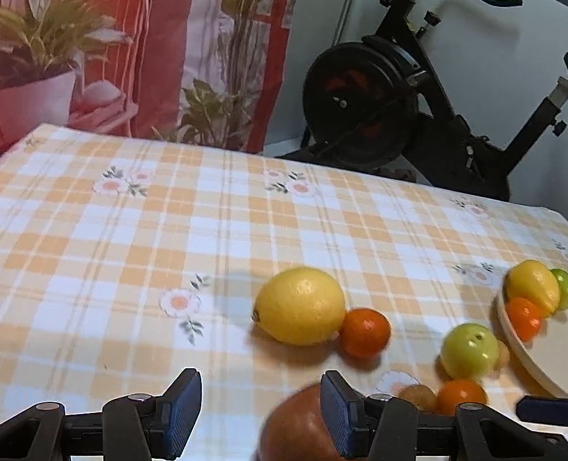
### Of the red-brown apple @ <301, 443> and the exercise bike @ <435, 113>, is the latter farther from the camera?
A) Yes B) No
A

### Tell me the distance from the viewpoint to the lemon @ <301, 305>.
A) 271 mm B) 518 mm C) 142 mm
A

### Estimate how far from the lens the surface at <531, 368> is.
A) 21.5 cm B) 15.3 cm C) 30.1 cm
C

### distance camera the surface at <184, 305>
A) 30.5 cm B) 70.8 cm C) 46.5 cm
A

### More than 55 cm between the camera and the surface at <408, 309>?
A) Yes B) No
B

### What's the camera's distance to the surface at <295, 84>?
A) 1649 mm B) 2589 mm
A

